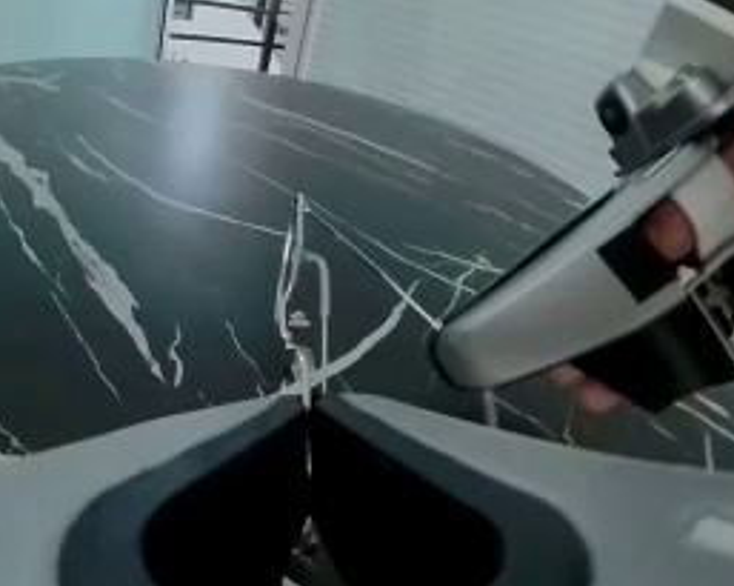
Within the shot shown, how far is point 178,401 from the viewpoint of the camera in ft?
0.501

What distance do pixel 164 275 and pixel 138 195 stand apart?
0.083 meters

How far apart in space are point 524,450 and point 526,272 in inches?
2.55

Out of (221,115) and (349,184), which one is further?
(221,115)

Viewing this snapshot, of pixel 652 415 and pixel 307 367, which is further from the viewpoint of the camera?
pixel 652 415

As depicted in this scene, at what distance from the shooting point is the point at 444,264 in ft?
0.944

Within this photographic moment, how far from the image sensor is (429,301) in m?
0.250

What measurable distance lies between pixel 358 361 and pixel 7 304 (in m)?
0.158

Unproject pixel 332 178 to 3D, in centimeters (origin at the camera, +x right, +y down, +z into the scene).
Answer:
(-2.8, -9.5, 35.2)

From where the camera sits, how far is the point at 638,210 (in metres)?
0.113

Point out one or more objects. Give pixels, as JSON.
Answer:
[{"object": "glasses", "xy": [298, 281]}]

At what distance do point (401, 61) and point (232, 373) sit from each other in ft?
2.406

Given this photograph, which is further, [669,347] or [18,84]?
[18,84]

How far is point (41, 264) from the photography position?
0.175 m

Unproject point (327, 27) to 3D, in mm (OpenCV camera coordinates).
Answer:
(-76, -573, 814)

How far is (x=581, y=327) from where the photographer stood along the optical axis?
0.126 metres

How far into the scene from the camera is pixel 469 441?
9.1 cm

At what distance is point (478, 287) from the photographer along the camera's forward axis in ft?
0.905
